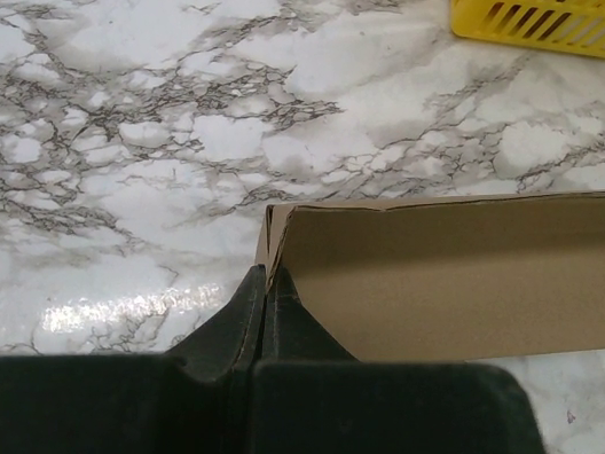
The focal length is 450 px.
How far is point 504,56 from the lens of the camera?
0.422 meters

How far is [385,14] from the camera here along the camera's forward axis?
1.367ft

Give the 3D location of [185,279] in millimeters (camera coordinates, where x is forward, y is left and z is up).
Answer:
(334, 88, -39)

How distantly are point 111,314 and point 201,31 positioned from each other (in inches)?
9.78

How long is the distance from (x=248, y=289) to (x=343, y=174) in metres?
0.262

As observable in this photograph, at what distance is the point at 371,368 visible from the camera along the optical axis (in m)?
0.034

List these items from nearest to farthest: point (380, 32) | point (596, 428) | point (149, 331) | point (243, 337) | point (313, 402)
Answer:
1. point (313, 402)
2. point (243, 337)
3. point (149, 331)
4. point (596, 428)
5. point (380, 32)

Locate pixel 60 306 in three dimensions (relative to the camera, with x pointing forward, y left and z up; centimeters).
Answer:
(31.8, 17.5, -5.8)

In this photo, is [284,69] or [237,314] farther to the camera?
[284,69]

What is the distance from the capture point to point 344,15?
0.410 m

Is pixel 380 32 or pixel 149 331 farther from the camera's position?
pixel 380 32

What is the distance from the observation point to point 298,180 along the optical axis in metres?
0.365

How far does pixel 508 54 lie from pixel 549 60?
0.042 m

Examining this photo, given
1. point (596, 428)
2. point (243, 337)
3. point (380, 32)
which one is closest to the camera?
point (243, 337)

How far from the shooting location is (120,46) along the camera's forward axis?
1.225 ft

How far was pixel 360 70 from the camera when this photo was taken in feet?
1.306

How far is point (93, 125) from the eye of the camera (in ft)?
1.160

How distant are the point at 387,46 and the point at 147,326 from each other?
31.6 cm

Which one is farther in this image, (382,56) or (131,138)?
(382,56)

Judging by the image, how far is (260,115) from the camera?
1.230 ft

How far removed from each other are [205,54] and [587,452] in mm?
439

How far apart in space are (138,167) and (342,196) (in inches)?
6.47

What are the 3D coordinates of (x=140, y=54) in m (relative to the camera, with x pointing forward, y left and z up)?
(0.374, 0.138, 0.146)
